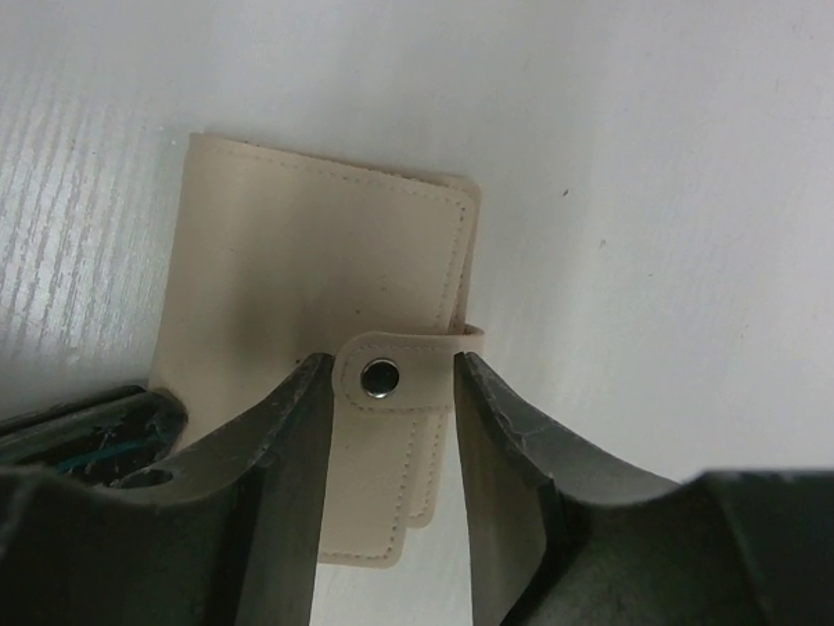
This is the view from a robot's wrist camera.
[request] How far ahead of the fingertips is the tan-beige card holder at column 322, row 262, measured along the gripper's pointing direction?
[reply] ~2.0 centimeters
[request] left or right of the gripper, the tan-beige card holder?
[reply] left
